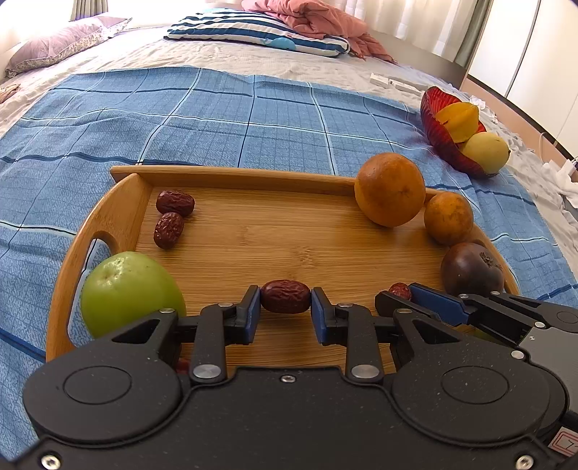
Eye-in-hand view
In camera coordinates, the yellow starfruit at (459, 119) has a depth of 15.8 inches.
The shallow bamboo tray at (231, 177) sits 9.1 inches from the camera.
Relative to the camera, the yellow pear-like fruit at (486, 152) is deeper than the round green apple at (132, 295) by 10.3 inches.
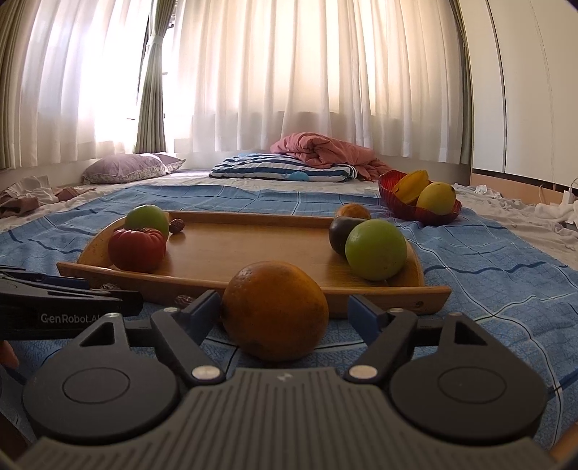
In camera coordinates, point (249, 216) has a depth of 17.0 inches.
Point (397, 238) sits 9.1 inches from the camera.
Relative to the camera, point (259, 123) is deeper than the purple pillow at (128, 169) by 19.2 inches.
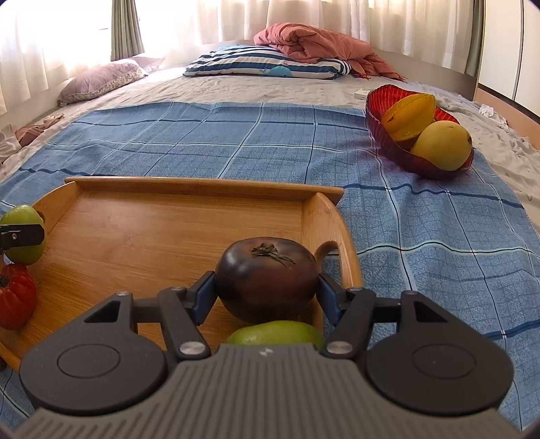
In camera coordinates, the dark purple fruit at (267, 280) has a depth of 4.5 inches.
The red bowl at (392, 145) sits 12.9 inches from the camera.
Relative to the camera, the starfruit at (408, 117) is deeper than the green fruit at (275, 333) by 9.4 inches.
